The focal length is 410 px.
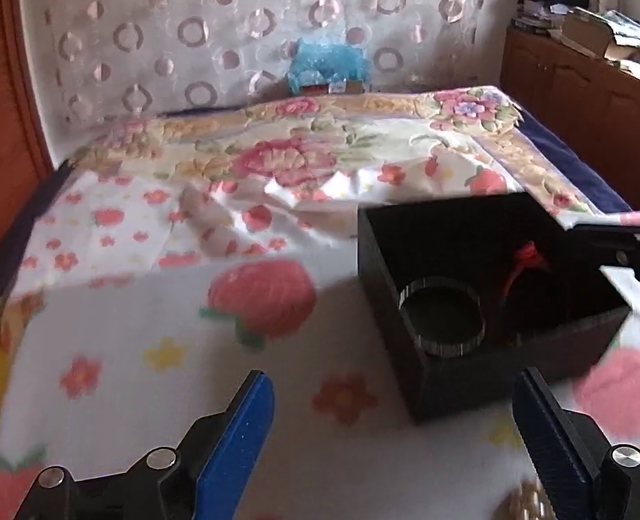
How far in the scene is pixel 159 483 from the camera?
6.8 centimetres

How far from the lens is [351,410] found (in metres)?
0.21

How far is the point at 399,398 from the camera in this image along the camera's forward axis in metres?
0.21

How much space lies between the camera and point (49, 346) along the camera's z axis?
0.26 m

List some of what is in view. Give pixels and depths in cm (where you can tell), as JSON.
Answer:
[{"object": "cabinet", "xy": [630, 129], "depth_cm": 118.7}, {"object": "silver cuff bangle", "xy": [443, 313]}, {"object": "black open box", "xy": [503, 384]}, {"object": "pearl necklace", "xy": [537, 518]}]

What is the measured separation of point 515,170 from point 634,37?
1.03 metres

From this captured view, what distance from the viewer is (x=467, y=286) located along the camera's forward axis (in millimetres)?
267

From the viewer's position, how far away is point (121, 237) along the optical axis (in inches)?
30.17

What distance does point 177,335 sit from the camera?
0.26 meters

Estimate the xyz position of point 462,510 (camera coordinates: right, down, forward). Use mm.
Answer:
(63, 120, 162)

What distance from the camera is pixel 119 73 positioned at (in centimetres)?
169.8

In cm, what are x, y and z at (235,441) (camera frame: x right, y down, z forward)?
(-2.1, 4.1, 8.8)

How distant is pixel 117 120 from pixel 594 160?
7.394 ft

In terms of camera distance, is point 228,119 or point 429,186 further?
point 228,119

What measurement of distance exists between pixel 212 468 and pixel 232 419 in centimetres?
1.7

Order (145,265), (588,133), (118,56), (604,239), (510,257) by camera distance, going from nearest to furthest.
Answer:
(604,239) < (510,257) < (145,265) < (588,133) < (118,56)

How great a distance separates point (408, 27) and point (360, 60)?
319 mm

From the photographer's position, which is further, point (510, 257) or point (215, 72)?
point (215, 72)
